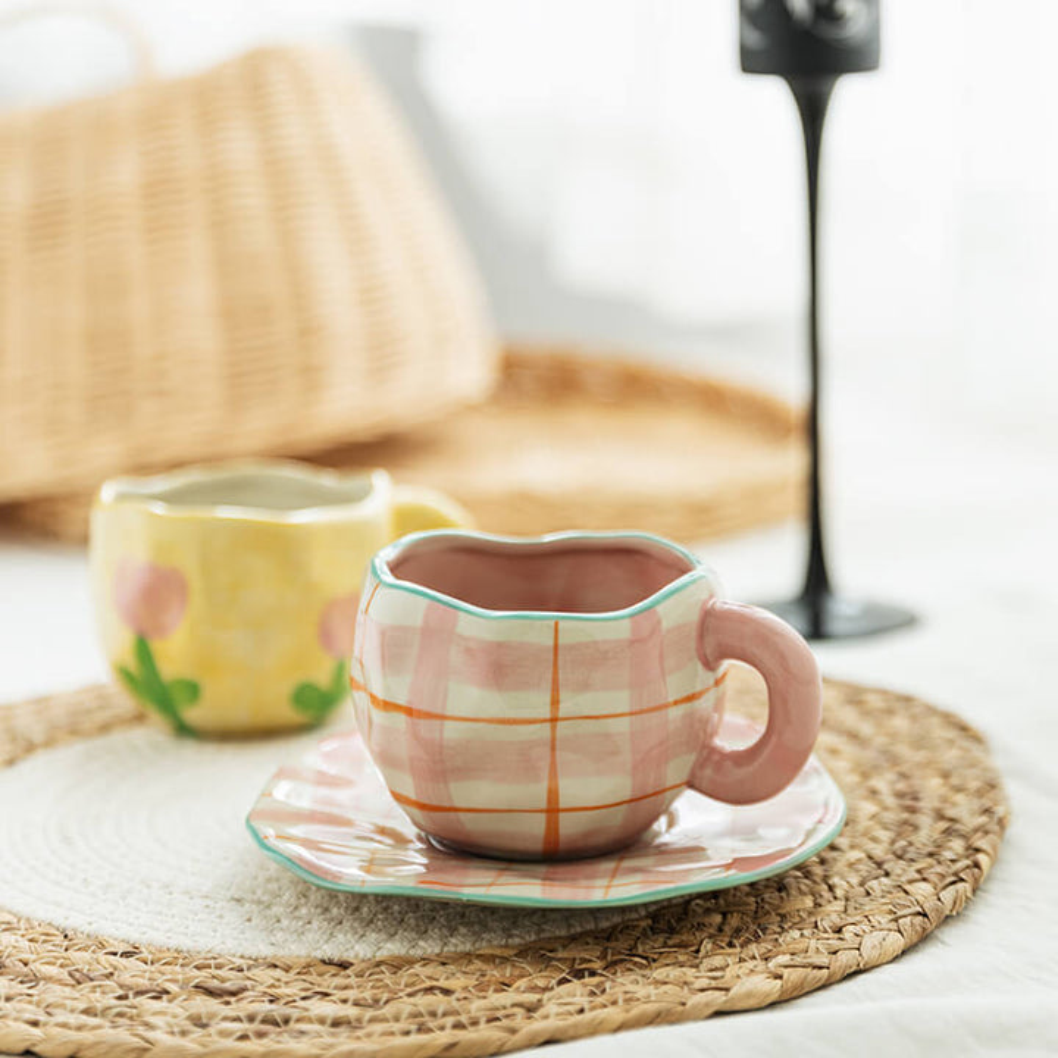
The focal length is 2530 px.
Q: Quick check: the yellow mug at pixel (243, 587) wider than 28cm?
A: No
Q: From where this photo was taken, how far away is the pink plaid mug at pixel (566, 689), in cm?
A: 62.8cm
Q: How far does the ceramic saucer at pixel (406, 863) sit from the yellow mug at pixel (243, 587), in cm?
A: 15.4cm
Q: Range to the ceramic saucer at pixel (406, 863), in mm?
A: 642mm
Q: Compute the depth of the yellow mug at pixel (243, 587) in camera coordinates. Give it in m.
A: 0.769m
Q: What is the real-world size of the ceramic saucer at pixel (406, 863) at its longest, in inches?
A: 5.9in
